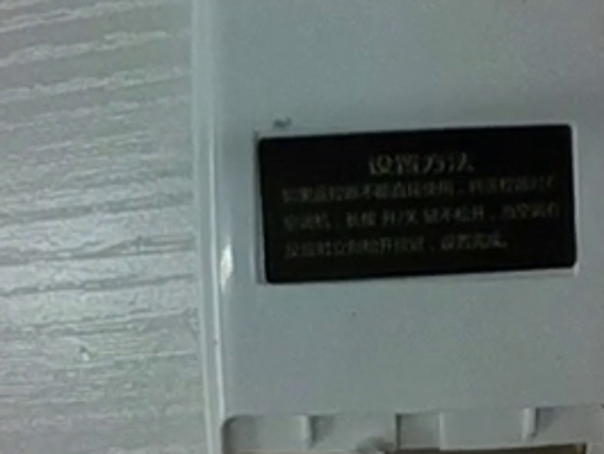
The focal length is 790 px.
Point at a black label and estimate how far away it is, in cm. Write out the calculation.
Position in the image: (443, 201)
Edges: (263, 211), (572, 196)
Span in pixels = sqrt((572 - 263)^2 + (211 - 196)^2) = 309 px
Real span: about 3.6 cm
Distance = focal length * real span / span in pixels = 790 * 3.6 / 309 = 9.2 cm
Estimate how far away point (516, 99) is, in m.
0.090
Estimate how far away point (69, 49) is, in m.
0.108
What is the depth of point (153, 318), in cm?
11.0
